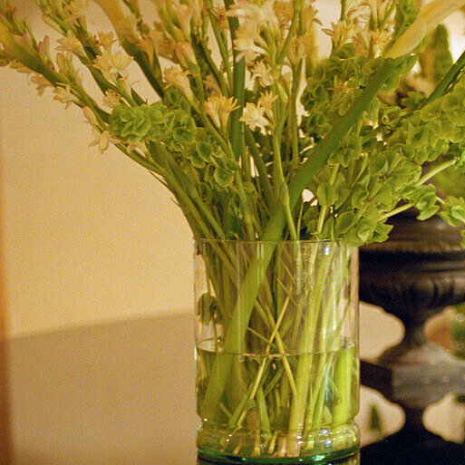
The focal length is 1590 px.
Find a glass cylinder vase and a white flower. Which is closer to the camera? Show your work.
Glass cylinder vase: at (276, 352), depth ~ 186.5 cm
White flower: at (427, 23), depth ~ 169.1 cm
Compare the depths: 169.1 < 186.5
Closer to the camera: white flower
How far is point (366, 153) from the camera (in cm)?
180.9
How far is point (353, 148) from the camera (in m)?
1.765
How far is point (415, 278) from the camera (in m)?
2.257
